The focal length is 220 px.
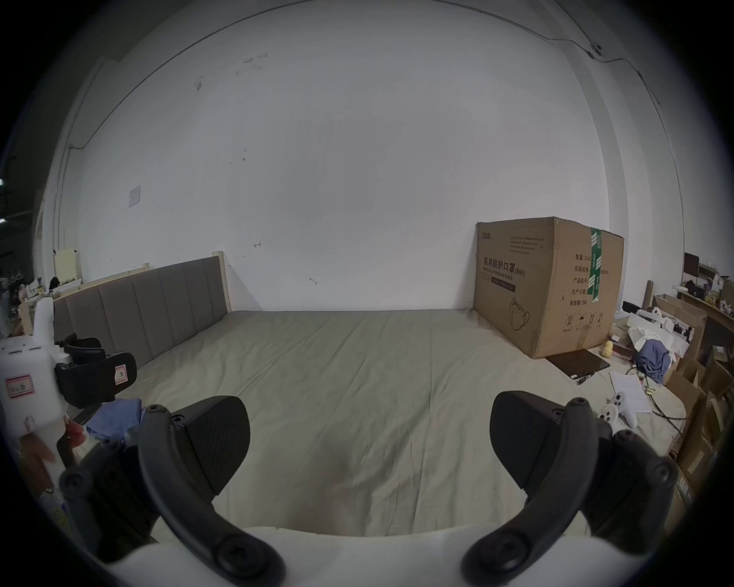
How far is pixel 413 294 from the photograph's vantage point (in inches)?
46.53

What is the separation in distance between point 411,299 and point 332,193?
2.352 ft

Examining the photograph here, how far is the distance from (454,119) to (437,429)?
1.413 metres

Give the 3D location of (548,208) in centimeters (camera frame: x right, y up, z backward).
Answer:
(115.0, 54.5, -99.3)

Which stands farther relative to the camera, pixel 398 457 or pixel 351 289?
pixel 351 289

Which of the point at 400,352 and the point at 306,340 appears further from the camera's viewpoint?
the point at 306,340

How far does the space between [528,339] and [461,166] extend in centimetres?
92.5

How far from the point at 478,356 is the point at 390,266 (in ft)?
2.159

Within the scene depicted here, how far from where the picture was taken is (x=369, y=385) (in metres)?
0.558

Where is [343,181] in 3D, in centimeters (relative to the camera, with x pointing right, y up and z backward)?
(-12.1, 59.1, -104.2)

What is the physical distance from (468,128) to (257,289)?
155.8cm

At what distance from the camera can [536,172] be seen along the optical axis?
93.4 cm

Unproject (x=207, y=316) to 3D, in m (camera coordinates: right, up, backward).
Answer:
(-0.866, -0.123, -0.978)

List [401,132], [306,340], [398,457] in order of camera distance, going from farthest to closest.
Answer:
[401,132]
[306,340]
[398,457]

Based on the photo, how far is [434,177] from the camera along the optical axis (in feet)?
3.329

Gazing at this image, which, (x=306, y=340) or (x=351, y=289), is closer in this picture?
(x=306, y=340)

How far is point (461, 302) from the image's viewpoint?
3.896 ft

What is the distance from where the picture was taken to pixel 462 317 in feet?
3.422

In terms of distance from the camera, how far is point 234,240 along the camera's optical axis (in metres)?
1.133

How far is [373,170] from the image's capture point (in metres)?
1.021

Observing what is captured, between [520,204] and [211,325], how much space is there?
190.8 cm

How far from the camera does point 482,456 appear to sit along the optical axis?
29.9 centimetres

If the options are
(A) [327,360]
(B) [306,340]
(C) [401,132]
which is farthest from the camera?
(C) [401,132]
